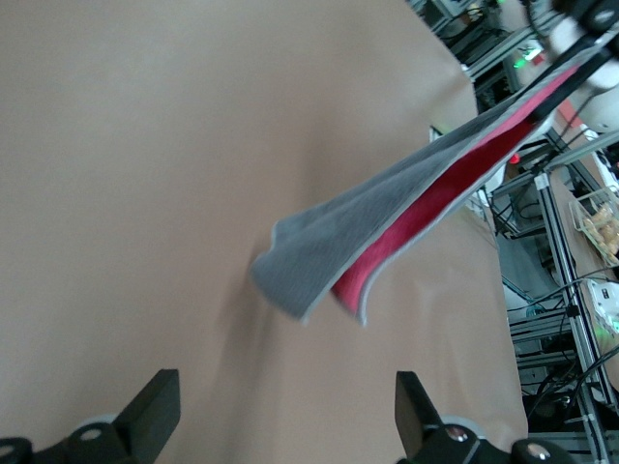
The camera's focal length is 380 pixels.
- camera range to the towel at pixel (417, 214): 26.3 centimeters
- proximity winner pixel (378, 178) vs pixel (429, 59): Pixel (378, 178)
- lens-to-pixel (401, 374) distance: 14.4 centimeters
